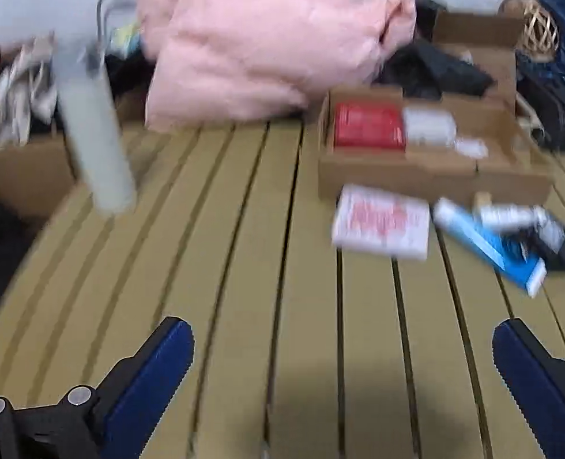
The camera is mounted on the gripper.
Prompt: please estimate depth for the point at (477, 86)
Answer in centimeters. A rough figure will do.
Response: 49 centimeters or so.

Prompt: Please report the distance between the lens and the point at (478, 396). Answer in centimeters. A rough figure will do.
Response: Around 24 centimeters.

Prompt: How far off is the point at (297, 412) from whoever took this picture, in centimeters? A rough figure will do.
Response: Roughly 25 centimeters from the viewpoint.

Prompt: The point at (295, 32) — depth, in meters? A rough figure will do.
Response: I'd say 0.46 meters.

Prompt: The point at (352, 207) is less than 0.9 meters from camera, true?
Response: yes

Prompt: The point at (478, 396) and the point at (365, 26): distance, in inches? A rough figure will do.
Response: Just about 21 inches.

